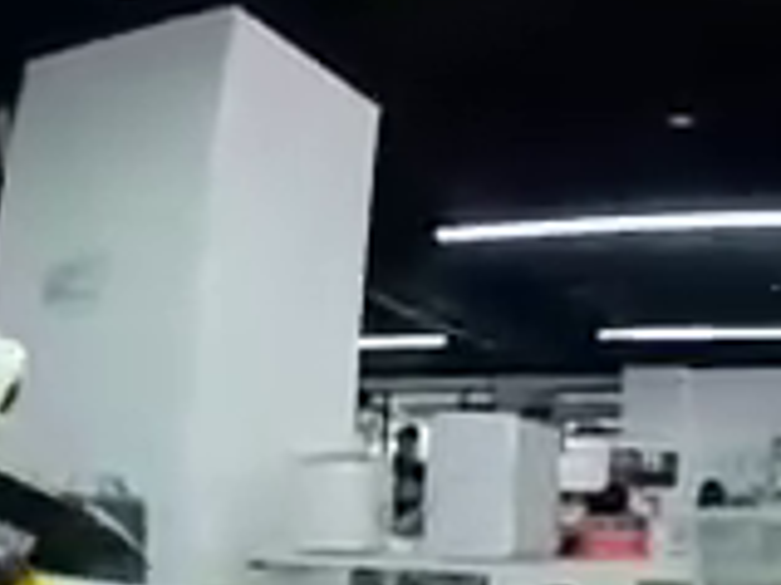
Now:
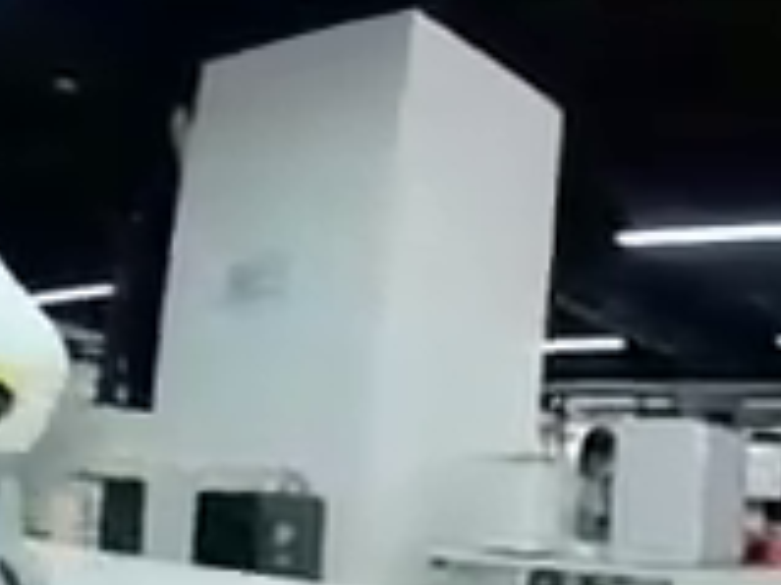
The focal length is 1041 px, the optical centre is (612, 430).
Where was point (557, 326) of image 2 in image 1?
[374, 323]
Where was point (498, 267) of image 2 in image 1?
[315, 266]
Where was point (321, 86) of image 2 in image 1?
[142, 84]
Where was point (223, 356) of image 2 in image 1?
[45, 358]
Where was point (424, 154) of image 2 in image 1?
[243, 153]
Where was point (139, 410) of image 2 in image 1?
out of view
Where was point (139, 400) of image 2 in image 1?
out of view
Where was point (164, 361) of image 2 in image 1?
out of view
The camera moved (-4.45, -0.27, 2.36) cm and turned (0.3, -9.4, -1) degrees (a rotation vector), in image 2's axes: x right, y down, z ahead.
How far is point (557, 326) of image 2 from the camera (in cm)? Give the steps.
In image 1: (374, 323)
Lens distortion: small
Corrected for the turn = (374, 323) rotated by (-0.3, 9.4, 1) degrees = (551, 328)
Shift in x = 551 − 557 = -6 px, too small to triangulate
Estimated depth ≈ 555.4 cm
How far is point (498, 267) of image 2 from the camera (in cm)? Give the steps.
In image 1: (315, 266)
Lens distortion: too large to triangulate
Estimated depth ≈ 380.2 cm
